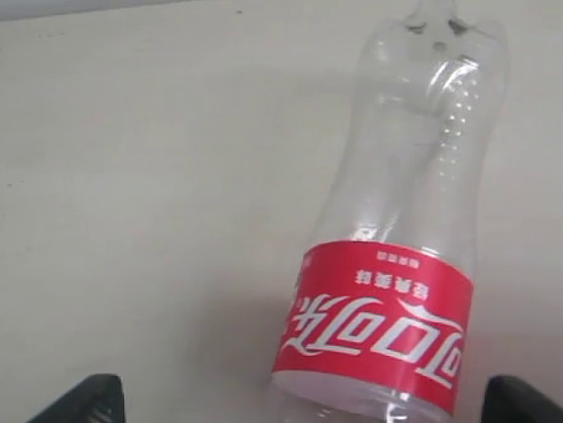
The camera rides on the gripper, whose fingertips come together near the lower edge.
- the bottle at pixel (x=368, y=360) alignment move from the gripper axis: right 20 mm and down 23 mm
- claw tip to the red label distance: 77 mm
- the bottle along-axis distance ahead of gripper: 62 mm
